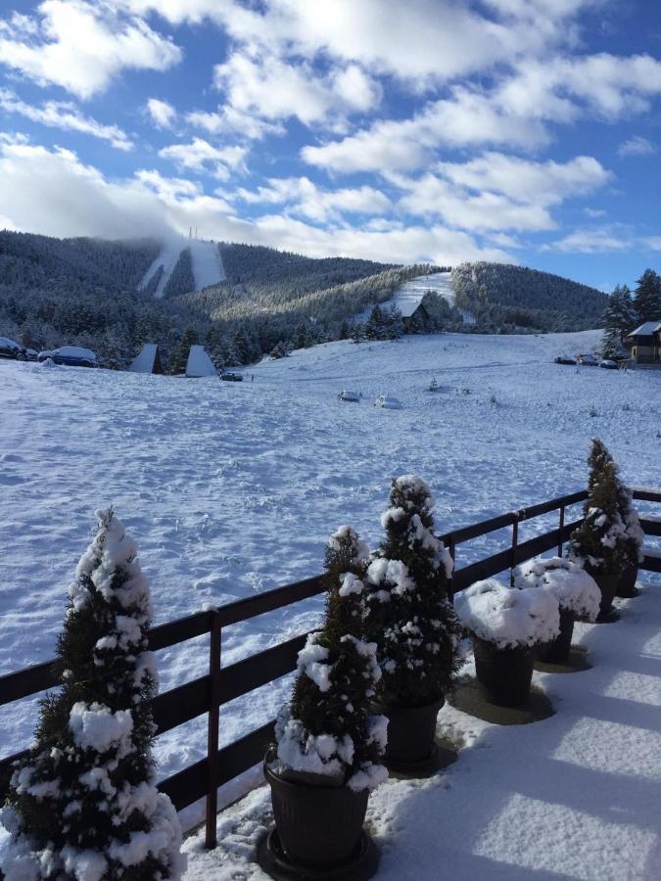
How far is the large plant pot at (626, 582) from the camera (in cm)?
746.1
